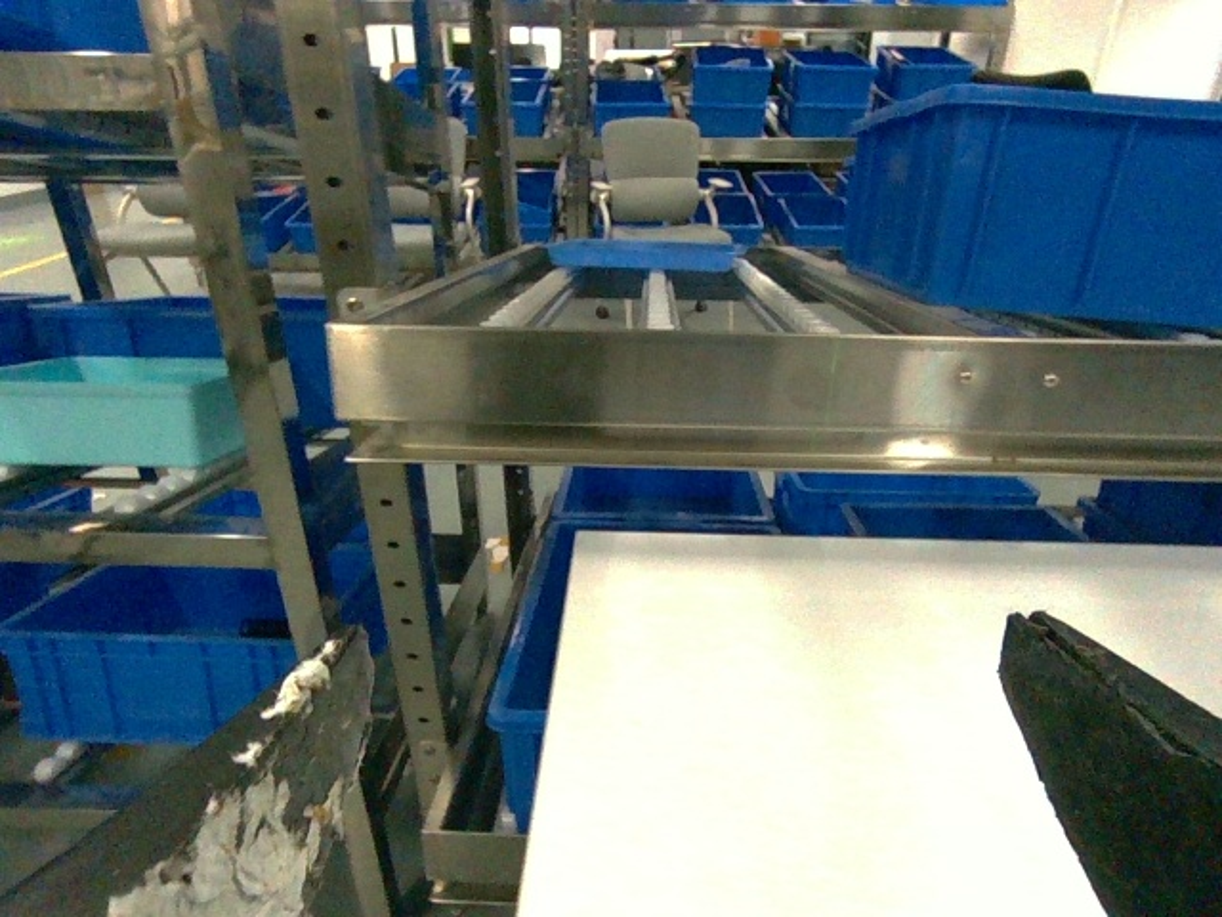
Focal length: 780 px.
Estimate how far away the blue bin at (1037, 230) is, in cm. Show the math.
True size ≈ 17.1 cm
Endpoints: (1031, 310), (1049, 93)
Apparent size = √((1049 − 1031)² + (310 − 93)²) = 218 px
Depth = focal length × true size ÷ apparent size = 780 × 17.1 ÷ 218 = 61.2 cm
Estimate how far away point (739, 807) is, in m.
0.391
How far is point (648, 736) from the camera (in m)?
0.433
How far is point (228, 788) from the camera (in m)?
0.070
